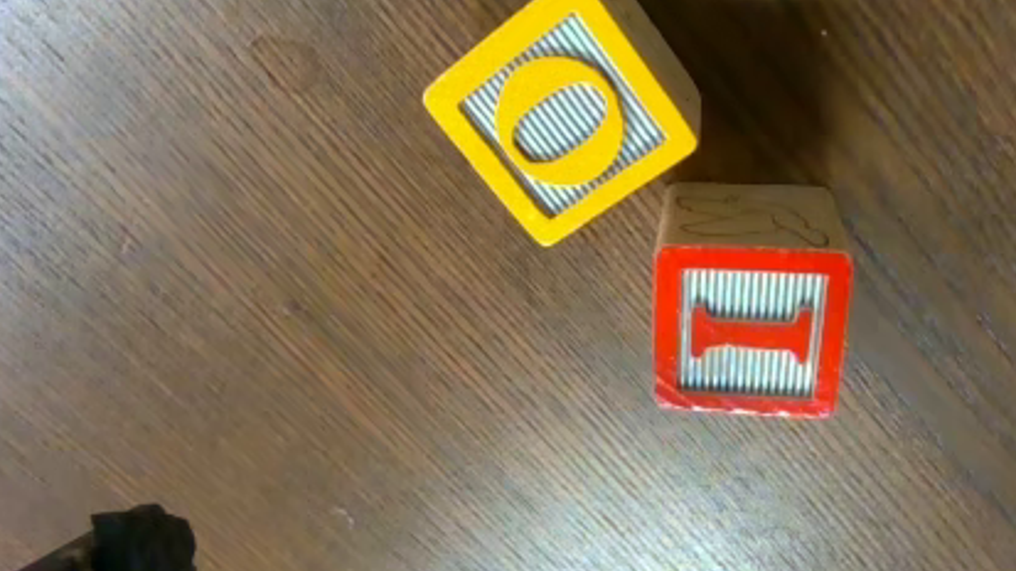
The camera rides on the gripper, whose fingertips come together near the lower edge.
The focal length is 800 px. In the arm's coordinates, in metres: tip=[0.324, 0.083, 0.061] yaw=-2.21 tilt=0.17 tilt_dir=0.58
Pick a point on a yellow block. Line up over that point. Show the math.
Yellow block: pixel (579, 43)
Going straight down, the gripper lands at: (635, 296)
Offset right in the picture ≈ -0.007 m
Offset up in the picture ≈ 0.053 m
Picture right, in the arm's axes = (cos(yaw), sin(yaw)) = (cos(-2.21), sin(-2.21)) = (-0.597, -0.803)
Picture up, in the arm's axes = (-sin(yaw), cos(yaw)) = (0.803, -0.597)
Move = offset right × picture right + offset up × picture up = -0.007 × (-0.597, -0.803) + 0.053 × (0.803, -0.597) = (0.047, -0.026) m
Target = tip + move = (0.324, 0.083) + (0.047, -0.026) = (0.371, 0.057) m
Distance to move = √(0.047² + (-0.026)²) = 0.054 m
Lined up before moving (within 0.02 m)? 0.054 ≥ 0.02, so no
